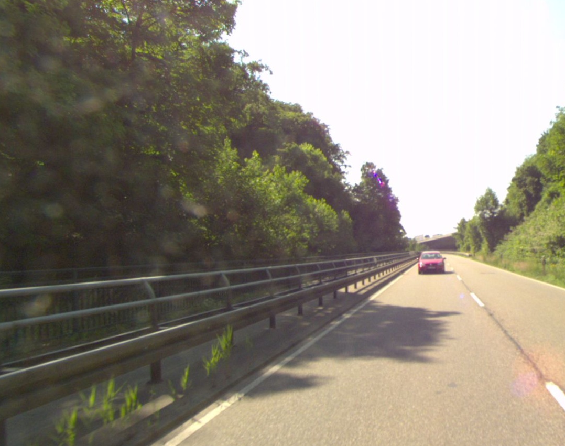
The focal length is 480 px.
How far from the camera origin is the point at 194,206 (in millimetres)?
21885

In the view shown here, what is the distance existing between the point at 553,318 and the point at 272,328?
20.4 feet

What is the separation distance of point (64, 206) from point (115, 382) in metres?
16.3

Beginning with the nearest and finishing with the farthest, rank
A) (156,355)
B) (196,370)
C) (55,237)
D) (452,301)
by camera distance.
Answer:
(156,355) < (196,370) < (452,301) < (55,237)

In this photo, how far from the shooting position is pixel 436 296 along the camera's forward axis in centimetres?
1611

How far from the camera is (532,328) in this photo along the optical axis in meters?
8.56

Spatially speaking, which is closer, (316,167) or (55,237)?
(55,237)

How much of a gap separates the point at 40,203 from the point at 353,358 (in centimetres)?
1557

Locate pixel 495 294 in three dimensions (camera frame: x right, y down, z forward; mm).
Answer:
(7473, 2495, 15420)

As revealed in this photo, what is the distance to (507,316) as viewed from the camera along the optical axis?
10474 millimetres

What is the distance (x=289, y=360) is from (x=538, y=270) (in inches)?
723

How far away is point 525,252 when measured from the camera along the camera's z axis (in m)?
30.0

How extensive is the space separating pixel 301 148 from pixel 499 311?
2249 inches

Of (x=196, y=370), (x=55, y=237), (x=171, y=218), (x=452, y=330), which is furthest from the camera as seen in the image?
(x=171, y=218)

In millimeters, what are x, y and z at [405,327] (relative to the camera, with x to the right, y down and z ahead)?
(2694, 2273, 10029)

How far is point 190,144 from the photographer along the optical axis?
1953cm

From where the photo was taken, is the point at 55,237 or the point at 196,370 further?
the point at 55,237

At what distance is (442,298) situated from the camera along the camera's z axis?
15.5 meters

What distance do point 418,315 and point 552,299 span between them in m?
4.87

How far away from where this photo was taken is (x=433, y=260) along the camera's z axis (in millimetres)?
29840

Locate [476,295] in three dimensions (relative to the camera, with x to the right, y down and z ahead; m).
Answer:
(6.84, 2.53, 15.72)

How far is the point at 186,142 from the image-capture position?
64.6ft
